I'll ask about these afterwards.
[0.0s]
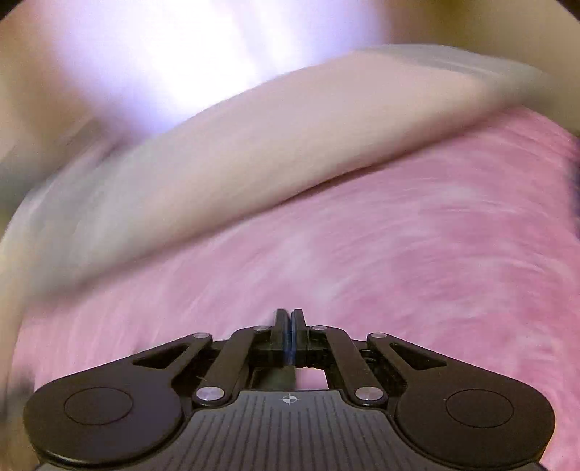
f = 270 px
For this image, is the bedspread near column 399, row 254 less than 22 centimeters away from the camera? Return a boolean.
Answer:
False
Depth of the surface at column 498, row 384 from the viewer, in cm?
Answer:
4.8
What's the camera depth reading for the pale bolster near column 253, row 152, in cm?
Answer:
51.8
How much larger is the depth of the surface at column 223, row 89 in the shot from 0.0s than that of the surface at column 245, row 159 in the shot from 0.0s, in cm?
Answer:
93.2
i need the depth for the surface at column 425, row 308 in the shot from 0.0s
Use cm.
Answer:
29.9
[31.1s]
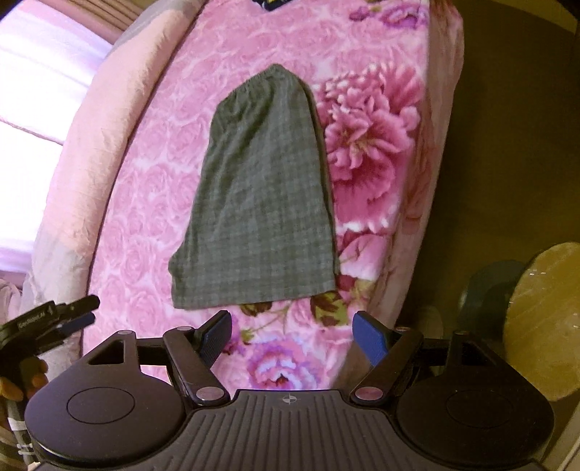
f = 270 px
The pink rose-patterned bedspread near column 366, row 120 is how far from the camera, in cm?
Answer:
33.3
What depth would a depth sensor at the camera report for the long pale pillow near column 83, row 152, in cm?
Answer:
66.2
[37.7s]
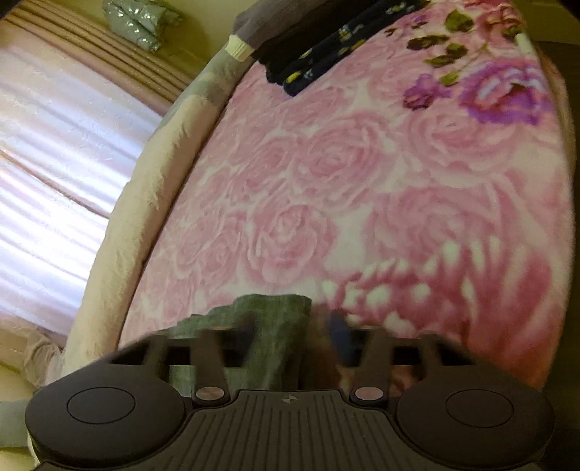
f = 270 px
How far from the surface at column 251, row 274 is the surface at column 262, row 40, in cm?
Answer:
37.2
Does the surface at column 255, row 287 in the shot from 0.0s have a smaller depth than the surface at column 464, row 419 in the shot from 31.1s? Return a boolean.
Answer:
False
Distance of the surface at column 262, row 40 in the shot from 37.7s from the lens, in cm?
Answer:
34.8
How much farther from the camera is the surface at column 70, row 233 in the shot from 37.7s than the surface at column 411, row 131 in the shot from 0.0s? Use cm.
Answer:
94.3
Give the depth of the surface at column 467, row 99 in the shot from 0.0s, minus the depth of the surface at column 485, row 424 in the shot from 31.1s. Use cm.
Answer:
39.7
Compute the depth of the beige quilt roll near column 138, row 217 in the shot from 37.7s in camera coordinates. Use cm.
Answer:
63.5
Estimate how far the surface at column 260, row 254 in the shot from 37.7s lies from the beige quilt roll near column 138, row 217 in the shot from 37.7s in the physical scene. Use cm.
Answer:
50.8
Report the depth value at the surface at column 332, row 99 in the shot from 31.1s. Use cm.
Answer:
36.6
